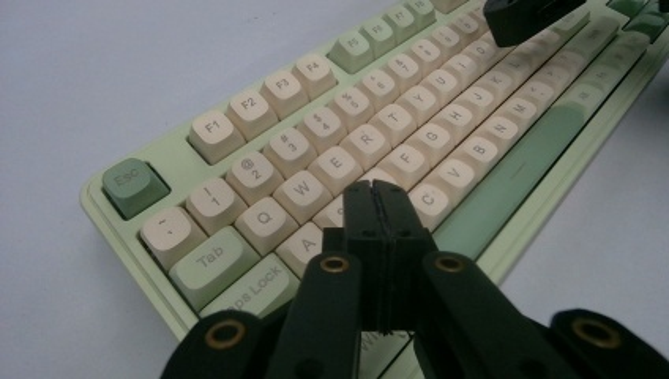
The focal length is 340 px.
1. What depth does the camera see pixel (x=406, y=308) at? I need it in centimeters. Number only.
7.3
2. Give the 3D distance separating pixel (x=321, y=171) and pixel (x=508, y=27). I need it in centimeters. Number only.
11.5
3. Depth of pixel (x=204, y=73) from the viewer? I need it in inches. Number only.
8.5
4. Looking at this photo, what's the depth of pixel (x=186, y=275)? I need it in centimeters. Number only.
11.4
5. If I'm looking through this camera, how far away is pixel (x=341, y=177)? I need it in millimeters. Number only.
140
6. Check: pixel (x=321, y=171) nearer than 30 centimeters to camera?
Yes
